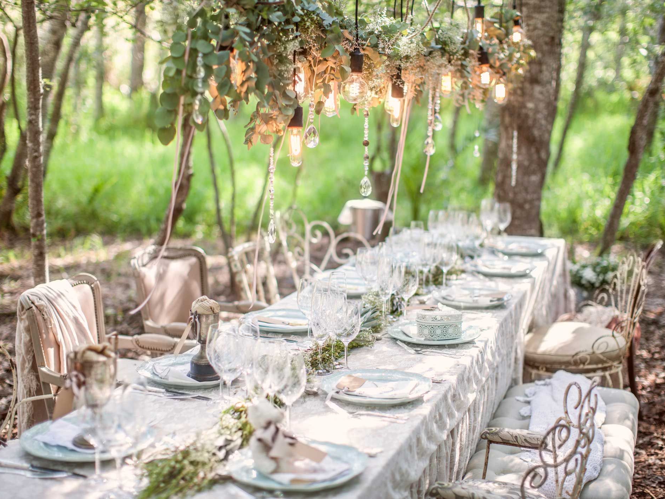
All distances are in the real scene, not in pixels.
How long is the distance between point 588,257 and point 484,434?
13.6ft

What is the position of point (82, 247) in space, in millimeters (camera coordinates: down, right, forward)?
(-27, -2958, 7990)

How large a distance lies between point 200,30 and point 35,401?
1.57 m

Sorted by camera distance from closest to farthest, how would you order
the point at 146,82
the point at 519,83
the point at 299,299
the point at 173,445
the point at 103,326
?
the point at 173,445
the point at 299,299
the point at 103,326
the point at 519,83
the point at 146,82

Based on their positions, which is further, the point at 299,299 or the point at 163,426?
the point at 299,299

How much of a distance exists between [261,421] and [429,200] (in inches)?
294

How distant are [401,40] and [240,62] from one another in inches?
39.7

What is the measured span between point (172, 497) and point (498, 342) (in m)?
1.84

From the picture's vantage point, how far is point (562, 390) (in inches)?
125

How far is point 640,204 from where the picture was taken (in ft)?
28.0

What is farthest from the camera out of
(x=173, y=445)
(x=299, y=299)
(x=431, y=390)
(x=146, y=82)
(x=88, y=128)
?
(x=146, y=82)

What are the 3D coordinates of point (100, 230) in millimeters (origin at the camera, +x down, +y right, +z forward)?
(-255, -3076, 8961)

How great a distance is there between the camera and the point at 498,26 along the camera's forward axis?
3731 mm

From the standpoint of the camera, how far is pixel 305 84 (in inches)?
105

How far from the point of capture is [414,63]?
304 centimetres

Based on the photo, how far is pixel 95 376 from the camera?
1584mm

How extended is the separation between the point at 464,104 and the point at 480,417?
196cm

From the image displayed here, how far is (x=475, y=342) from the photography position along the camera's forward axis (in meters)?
2.68

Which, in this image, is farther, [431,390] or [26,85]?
[26,85]

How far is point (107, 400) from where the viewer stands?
1.56 m

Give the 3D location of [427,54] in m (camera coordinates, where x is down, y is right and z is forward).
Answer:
(-0.91, 0.45, 3.13)

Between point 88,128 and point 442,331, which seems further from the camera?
point 88,128

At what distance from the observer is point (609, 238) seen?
6.44 m
